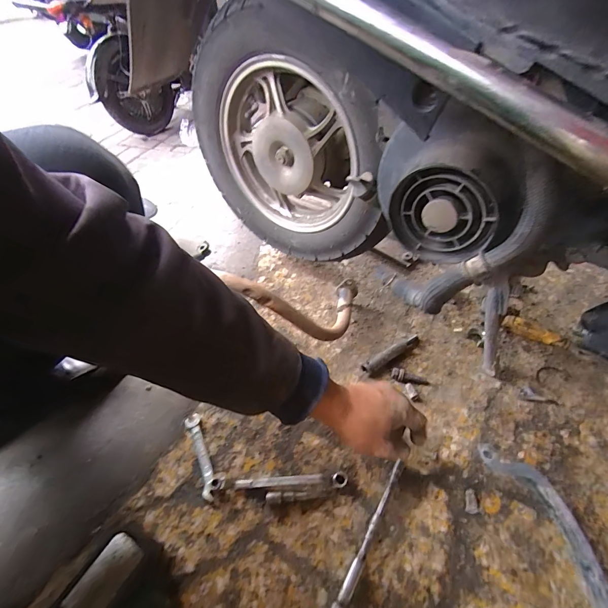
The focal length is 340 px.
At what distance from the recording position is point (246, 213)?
0.674 m

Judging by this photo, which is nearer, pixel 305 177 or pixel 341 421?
pixel 341 421

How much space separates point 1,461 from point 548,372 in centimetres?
80.7

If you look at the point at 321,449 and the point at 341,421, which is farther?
the point at 321,449

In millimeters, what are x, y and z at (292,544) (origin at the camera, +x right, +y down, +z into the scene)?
(-13, 272, 380)

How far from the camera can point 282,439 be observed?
0.463m

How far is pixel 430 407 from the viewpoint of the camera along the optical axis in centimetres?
49.0

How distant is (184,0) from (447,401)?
750 mm

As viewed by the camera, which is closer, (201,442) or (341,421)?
(341,421)

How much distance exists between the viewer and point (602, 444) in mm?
450

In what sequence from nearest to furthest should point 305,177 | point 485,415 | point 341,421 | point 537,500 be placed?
point 341,421 → point 537,500 → point 485,415 → point 305,177

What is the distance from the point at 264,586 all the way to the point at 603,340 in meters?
0.597

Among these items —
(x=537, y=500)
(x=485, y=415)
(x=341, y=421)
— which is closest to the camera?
(x=341, y=421)

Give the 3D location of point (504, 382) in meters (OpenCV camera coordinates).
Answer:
(0.309, 0.121, 0.517)

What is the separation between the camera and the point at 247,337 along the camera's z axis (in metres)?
0.281

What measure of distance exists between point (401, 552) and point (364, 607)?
0.212ft

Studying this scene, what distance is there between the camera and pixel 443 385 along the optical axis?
51.5 cm

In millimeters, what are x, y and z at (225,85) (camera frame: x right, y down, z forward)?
(-124, -343, 528)

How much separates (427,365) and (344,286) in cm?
18.9

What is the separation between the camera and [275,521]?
0.396 metres

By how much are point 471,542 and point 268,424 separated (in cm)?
27.6

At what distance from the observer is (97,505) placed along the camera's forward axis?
412 mm

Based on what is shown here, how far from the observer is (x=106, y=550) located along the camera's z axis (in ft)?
1.038
